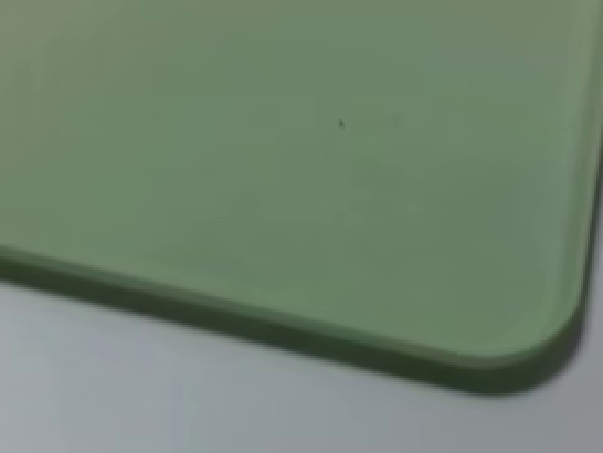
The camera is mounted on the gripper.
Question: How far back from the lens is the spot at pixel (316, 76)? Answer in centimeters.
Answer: 46.3 centimeters.

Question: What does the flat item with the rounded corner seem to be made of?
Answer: Glass or smooth plastic

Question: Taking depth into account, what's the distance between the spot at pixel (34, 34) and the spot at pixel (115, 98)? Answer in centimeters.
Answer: 3.9 centimeters.

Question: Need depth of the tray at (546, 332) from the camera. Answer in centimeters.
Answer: 40.5 centimeters.

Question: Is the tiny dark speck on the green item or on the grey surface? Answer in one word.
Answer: Green

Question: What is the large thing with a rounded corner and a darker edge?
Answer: It looks like a flat green panel or board, with only part of it in view.

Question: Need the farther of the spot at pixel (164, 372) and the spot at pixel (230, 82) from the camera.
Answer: The spot at pixel (230, 82).

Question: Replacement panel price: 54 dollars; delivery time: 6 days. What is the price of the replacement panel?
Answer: The replacement panel costs 54 dollars.

